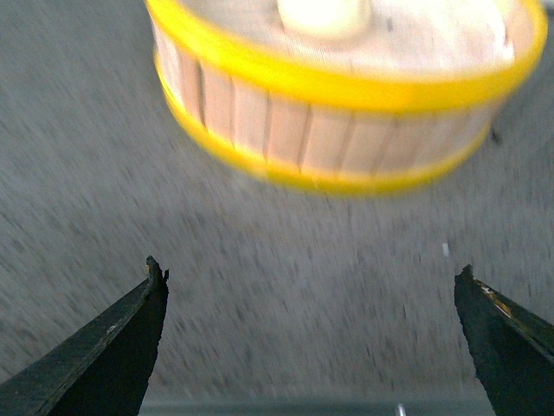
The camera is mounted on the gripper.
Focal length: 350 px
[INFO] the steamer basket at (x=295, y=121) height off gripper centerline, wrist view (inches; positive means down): -1.1
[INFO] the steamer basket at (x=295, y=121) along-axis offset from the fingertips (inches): 2.8
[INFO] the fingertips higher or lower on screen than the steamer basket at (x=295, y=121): lower
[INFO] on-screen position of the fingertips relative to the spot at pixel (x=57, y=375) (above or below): above
